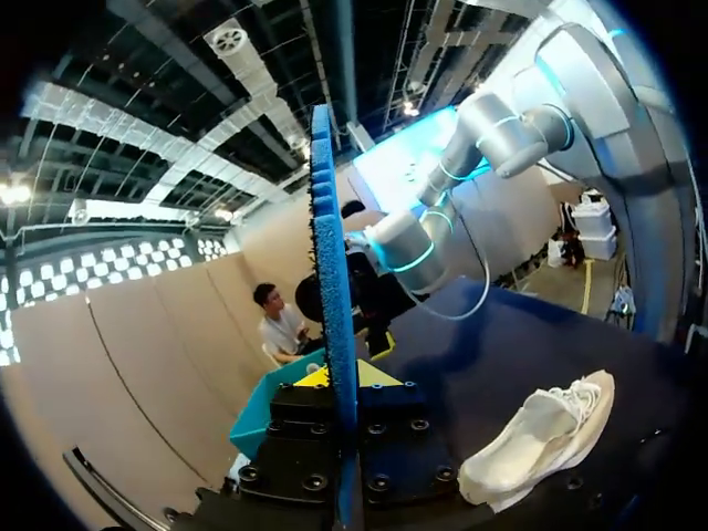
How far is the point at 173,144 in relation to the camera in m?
2.901

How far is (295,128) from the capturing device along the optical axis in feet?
15.952

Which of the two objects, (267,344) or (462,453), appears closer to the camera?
(462,453)

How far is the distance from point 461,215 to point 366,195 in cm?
97.6

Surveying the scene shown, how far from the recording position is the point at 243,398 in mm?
1941

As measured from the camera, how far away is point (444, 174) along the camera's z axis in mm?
504

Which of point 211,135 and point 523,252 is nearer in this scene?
point 523,252

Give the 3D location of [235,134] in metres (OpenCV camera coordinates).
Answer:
(-2.662, -3.126, 4.199)

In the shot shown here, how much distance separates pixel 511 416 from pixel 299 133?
20.596ft

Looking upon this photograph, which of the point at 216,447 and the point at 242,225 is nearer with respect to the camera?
the point at 216,447

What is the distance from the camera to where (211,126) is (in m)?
3.344

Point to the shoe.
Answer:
(542, 437)

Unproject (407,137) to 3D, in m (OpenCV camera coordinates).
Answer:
(0.474, -1.129, 1.711)

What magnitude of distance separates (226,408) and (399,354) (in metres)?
1.895

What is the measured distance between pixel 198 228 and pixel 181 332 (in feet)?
19.082

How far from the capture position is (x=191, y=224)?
5.622 meters

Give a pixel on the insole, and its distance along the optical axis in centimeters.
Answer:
(329, 267), 6.7 centimeters

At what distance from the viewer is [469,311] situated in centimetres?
74.7

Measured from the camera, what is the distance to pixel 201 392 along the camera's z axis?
1526 millimetres
